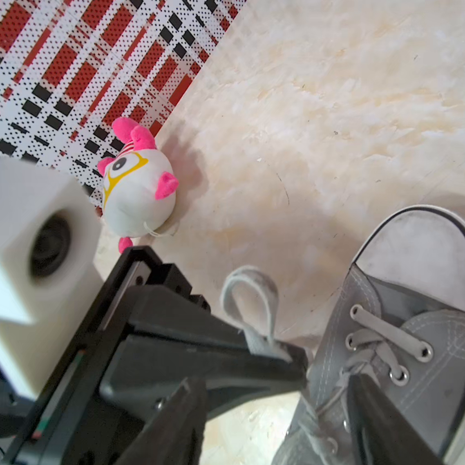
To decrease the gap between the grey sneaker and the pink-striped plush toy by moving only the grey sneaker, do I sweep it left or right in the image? Left
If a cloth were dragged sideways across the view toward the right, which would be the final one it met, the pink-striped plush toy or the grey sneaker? The grey sneaker
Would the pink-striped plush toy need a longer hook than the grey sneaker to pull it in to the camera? Yes
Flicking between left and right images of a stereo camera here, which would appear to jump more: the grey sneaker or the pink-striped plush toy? The grey sneaker
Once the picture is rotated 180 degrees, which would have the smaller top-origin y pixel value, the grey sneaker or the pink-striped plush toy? The grey sneaker
